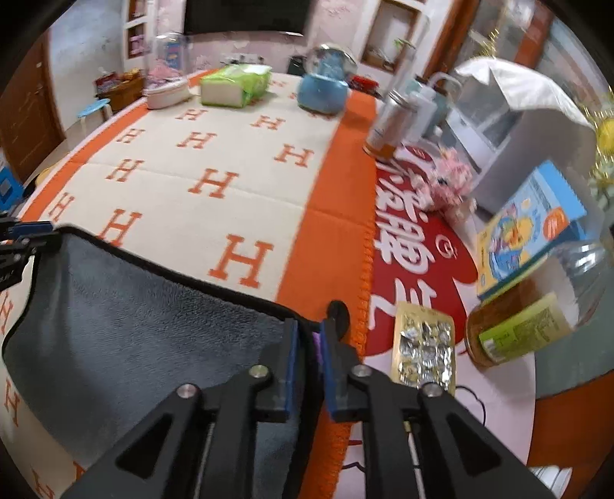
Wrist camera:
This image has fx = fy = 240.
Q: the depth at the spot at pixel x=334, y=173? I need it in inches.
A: 11.2in.
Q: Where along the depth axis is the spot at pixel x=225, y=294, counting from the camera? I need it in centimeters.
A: 16.7cm.
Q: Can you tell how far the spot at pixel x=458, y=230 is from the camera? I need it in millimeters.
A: 288mm.
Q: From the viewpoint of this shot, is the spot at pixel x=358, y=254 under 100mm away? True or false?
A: False.
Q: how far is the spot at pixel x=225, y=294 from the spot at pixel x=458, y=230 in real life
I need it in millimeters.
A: 313mm.
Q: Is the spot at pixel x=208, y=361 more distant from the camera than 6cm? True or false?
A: True.
